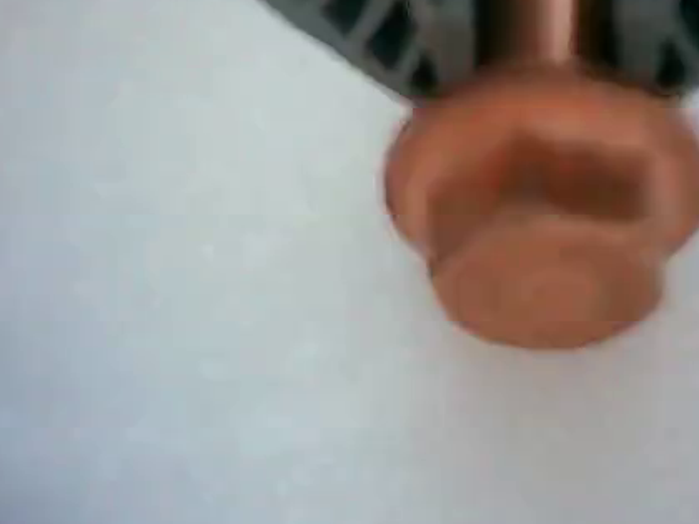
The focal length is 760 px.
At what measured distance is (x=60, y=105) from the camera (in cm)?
10.3

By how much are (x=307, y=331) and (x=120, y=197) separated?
0.037 meters

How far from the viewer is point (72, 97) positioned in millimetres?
102

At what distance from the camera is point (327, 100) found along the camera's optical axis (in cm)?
10.2

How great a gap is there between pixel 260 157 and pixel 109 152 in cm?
2.2

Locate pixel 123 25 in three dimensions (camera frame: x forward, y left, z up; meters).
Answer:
(0.096, 0.029, 0.030)

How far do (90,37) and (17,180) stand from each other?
26 millimetres

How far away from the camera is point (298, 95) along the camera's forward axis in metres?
0.102

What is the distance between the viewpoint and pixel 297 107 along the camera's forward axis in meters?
0.103

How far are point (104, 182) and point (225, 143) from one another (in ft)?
0.063

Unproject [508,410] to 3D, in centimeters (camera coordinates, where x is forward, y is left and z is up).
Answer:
(13.6, -2.8, -2.6)

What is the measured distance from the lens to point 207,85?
0.101m

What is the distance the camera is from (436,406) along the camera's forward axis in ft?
0.444

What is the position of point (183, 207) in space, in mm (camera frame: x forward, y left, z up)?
(112, 25, 8)

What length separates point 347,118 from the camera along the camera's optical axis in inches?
4.08

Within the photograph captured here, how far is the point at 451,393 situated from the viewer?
0.437 ft

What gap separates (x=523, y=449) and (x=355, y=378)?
1.42 inches
